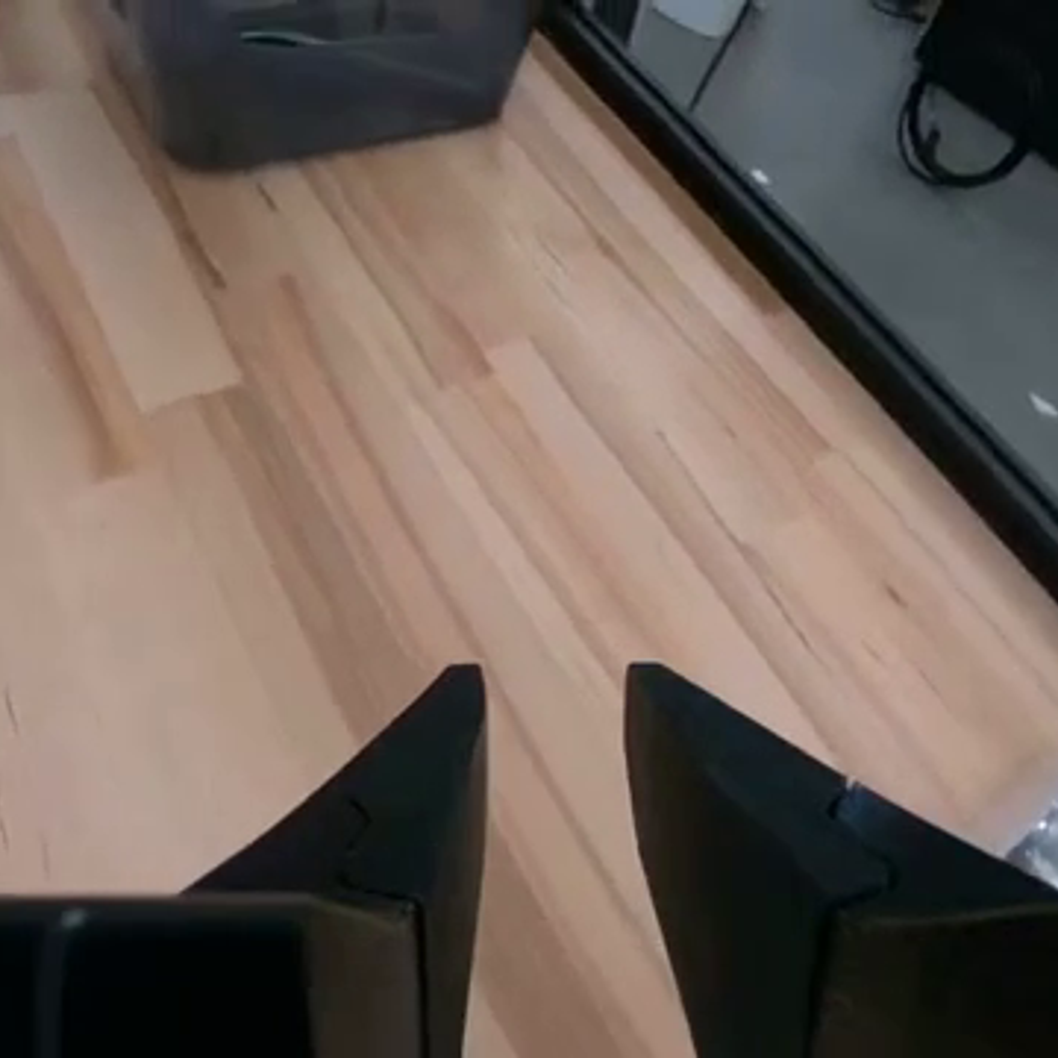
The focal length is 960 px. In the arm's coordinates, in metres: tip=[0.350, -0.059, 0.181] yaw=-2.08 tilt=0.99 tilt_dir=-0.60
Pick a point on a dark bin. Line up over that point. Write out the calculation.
Dark bin: at (324, 104)
Spot straight below the gripper: (422, 999)
Gap right in the image ≈ -0.063 m
Gap up in the image ≈ 0.362 m
Image right, in the arm's axes = (cos(yaw), sin(yaw)) = (cos(-2.08), sin(-2.08)) = (-0.487, -0.873)
Image up, in the arm's axes = (-sin(yaw), cos(yaw)) = (0.873, -0.487)
Move = gap right · image right + gap up · image up = -0.063 · (-0.487, -0.873) + 0.362 · (0.873, -0.487) = (0.347, -0.121) m
New position = tip + move = (0.350, -0.059) + (0.347, -0.121) = (0.697, -0.180) m
Length of the move = √(0.347² + (-0.121)²) = 0.367 m
Lined up before the move (within 0.02 m)? 0.367 ≥ 0.02, so no
